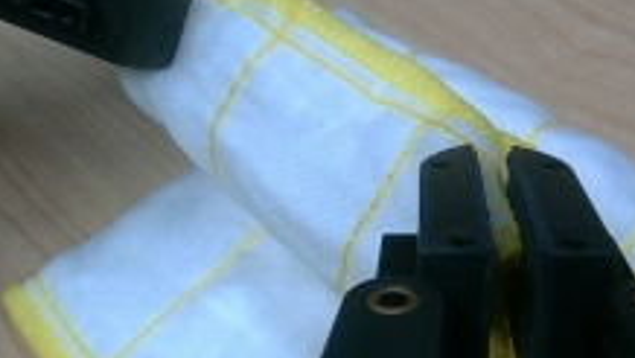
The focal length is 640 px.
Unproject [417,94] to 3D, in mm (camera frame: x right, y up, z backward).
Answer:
(17, 14, -106)

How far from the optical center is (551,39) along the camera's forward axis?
21.6 centimetres

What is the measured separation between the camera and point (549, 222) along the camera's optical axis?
7.6 cm

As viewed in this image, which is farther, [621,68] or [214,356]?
[621,68]

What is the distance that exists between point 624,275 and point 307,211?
57 millimetres

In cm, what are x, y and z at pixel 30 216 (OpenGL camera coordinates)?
(-8.8, -1.2, -21.7)

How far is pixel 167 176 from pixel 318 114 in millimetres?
110

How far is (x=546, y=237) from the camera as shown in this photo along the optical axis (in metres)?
0.073

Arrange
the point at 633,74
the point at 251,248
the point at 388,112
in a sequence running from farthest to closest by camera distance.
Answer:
1. the point at 633,74
2. the point at 251,248
3. the point at 388,112

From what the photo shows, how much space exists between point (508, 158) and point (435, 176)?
1.6cm

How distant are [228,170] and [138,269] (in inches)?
2.45

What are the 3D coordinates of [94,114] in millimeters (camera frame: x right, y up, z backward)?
(-78, 23, -242)

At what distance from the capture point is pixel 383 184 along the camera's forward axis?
102mm

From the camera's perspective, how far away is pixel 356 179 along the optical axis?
0.106m

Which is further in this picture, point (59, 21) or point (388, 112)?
point (59, 21)

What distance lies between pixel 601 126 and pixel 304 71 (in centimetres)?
11.1

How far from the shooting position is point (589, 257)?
0.069 m

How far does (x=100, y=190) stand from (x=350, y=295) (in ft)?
0.537

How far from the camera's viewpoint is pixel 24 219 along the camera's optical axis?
0.217 metres

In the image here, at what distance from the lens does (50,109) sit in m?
0.250

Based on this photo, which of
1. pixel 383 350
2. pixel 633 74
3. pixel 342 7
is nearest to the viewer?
pixel 383 350

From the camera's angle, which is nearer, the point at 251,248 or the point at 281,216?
the point at 281,216

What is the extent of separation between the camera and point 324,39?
12.7 centimetres
